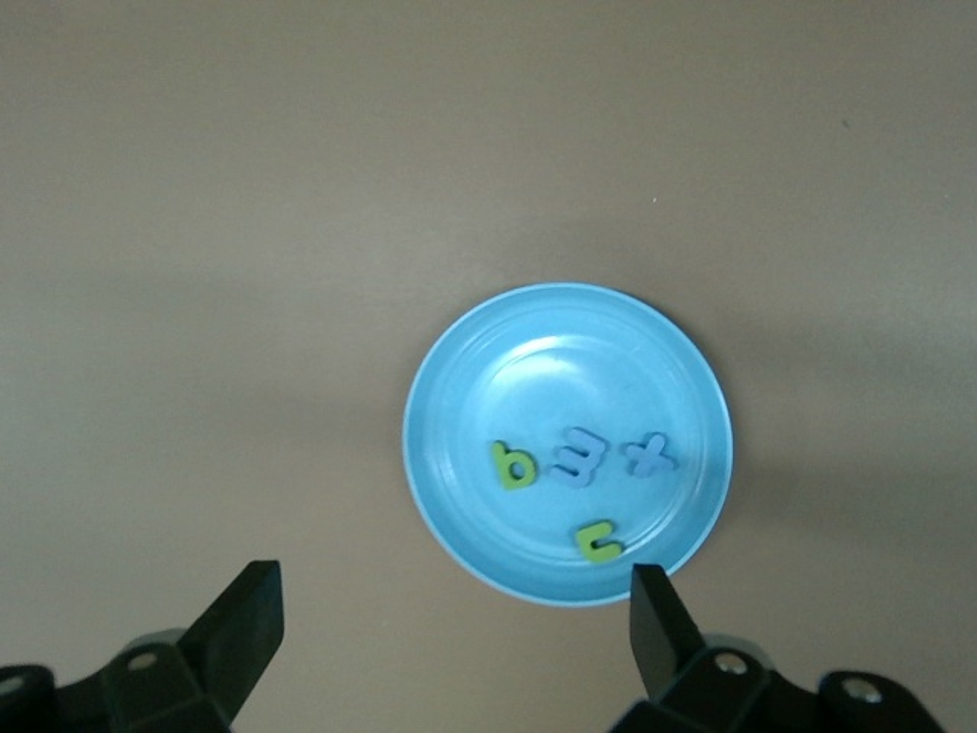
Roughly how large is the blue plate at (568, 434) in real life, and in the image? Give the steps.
Real span ≈ 19.9 cm
Edge pixels: (403, 445), (731, 445)
Span in the image = 731 - 403 = 328 px
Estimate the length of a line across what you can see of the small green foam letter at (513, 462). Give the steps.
Real span ≈ 2.4 cm
Edge pixels: (496, 469), (531, 457)
Span in the image = sqrt((531 - 496)^2 + (469 - 457)^2) = 37 px
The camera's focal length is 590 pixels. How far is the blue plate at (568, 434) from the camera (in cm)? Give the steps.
Distance from the camera = focal length * real span / span in the image = 590 * 19.9 / 328 = 35.8 cm
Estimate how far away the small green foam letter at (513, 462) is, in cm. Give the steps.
Distance from the camera = focal length * real span / span in the image = 590 * 2.4 / 37 = 38.3 cm
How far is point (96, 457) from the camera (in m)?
0.471
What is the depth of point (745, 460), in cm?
35.9
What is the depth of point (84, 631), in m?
0.491
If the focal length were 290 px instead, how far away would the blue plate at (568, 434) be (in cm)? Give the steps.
Distance from the camera = focal length * real span / span in the image = 290 * 19.9 / 328 = 17.6 cm
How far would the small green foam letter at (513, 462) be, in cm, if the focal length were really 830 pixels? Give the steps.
Distance from the camera = focal length * real span / span in the image = 830 * 2.4 / 37 = 53.8 cm
